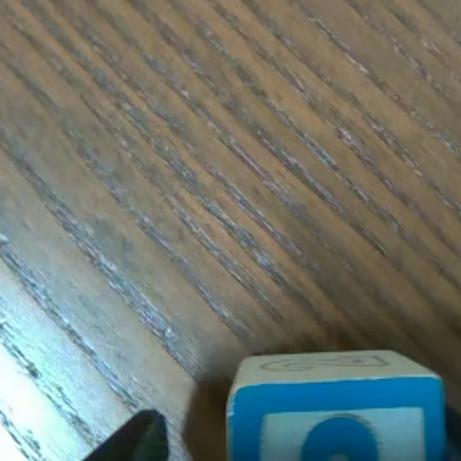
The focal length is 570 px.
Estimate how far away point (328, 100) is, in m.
0.11
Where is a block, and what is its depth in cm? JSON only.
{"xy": [333, 412], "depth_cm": 7.8}
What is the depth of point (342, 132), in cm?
11.2
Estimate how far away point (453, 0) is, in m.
0.12
